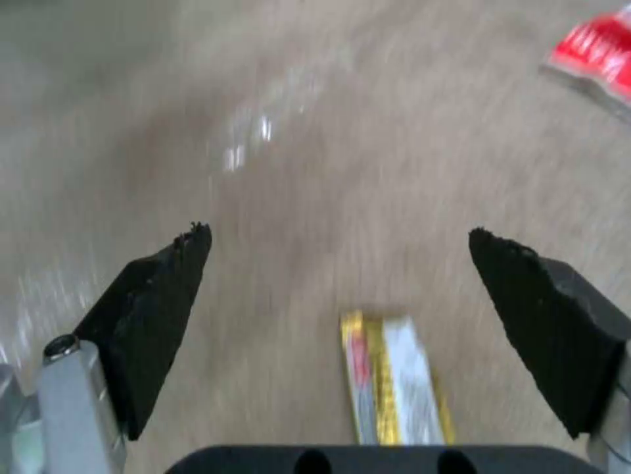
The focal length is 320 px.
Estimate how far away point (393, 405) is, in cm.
22.2
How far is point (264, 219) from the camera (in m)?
0.312
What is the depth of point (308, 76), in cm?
42.5
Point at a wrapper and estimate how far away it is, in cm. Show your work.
Location: (394, 382)
Edges: (348, 385), (430, 372)
Apparent size = √((430 - 348)² + (385 - 372)²) = 83 px
Real size ≈ 6.1 cm
Depth = focal length × real size / apparent size = 320 × 6.1 / 83 = 23.5 cm
